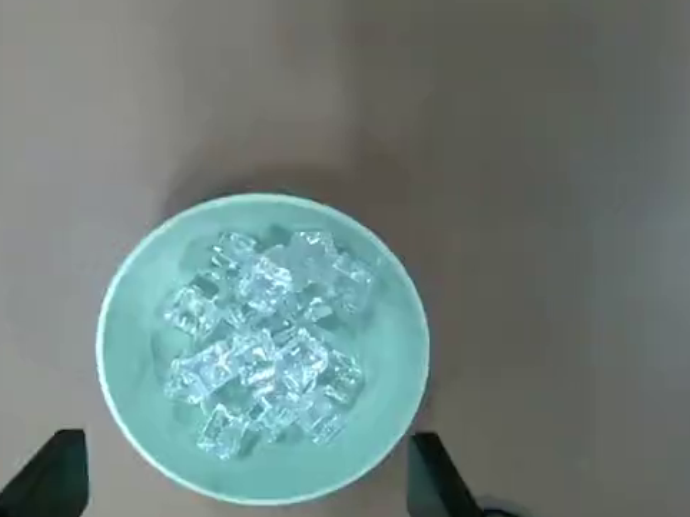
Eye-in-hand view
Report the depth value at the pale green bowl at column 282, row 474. about 10.0 in
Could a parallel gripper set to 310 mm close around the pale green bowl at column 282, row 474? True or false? true
